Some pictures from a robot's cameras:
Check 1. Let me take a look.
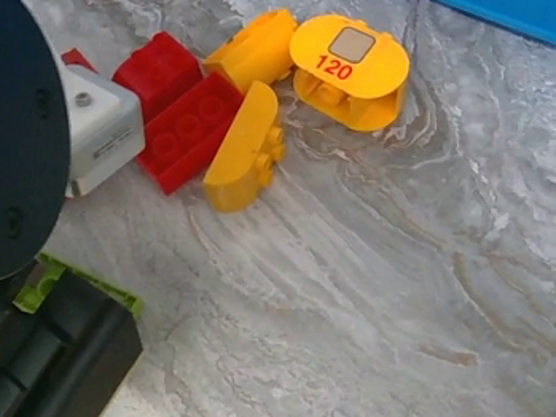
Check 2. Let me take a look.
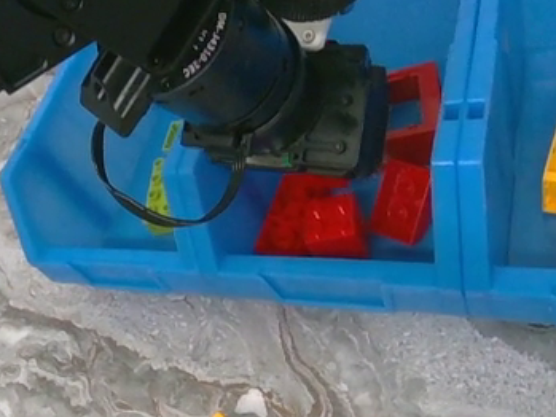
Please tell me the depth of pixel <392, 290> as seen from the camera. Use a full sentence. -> The distance between the lens and pixel <392, 290> is 340 mm.
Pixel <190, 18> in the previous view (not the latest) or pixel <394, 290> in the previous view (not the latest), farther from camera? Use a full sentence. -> Of the two, pixel <190, 18> in the previous view (not the latest) and pixel <394, 290> in the previous view (not the latest), the farther is pixel <190, 18> in the previous view (not the latest).
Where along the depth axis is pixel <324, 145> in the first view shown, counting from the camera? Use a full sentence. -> The distance from the camera to pixel <324, 145> in the first view shown is 339 mm.
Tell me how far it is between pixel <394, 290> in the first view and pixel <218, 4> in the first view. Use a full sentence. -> The distance separating pixel <394, 290> in the first view and pixel <218, 4> in the first view is roughly 208 mm.
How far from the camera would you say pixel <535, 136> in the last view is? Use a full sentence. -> The estimated depth of pixel <535, 136> in the last view from the camera is 420 mm.
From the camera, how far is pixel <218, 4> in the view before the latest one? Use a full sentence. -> The camera sees pixel <218, 4> in the view before the latest one at a depth of 389 mm.
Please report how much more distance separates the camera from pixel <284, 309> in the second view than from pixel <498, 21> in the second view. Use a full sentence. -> Along the optical axis, pixel <284, 309> in the second view is offset behind pixel <498, 21> in the second view by 72 mm.
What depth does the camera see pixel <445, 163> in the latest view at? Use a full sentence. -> The z-distance from the camera to pixel <445, 163> in the latest view is 297 mm.
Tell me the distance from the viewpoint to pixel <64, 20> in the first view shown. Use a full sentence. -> From the lens, pixel <64, 20> in the first view shown is about 397 mm away.
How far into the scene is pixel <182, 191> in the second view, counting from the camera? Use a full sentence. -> The distance from the camera to pixel <182, 191> in the second view is 362 mm.
